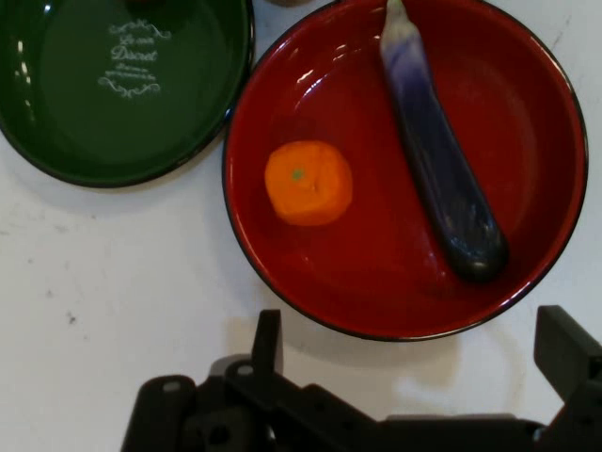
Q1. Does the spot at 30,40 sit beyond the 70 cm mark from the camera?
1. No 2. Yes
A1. 1.

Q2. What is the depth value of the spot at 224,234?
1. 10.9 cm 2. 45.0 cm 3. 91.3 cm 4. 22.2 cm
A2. 2.

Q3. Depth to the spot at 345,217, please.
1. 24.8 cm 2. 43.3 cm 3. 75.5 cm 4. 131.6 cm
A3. 2.

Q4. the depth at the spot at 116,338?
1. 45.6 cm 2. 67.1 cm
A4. 1.

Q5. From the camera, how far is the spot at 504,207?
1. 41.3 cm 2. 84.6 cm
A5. 1.

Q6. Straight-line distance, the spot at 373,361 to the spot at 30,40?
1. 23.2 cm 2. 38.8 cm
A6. 2.

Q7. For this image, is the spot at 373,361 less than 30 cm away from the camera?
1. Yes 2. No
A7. 2.

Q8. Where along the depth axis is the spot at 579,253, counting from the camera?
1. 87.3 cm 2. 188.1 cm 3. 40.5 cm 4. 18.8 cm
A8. 3.

